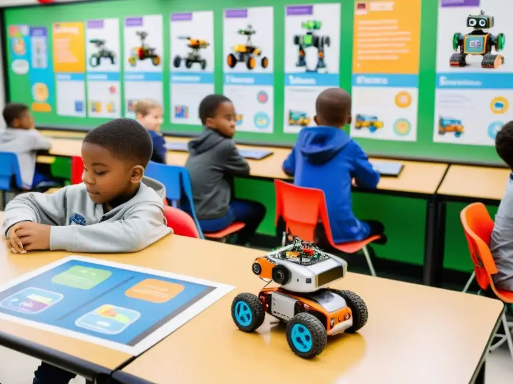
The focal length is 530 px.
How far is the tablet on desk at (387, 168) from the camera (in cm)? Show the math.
Endpoints: (370, 162), (403, 165)
True size ≈ 20.6 cm
Apparent size = √((403 − 370)² + (165 − 162)²) = 33 px
Depth = focal length × true size / apparent size = 530 × 20.6 / 33 = 330.8 cm
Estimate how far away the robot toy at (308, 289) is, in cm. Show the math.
Endpoints: (252, 264), (365, 324)
True size ≈ 26.3 cm
Apparent size = √((365 − 252)² + (324 − 264)²) = 128 px
Depth = focal length × true size / apparent size = 530 × 26.3 / 128 = 108.9 cm
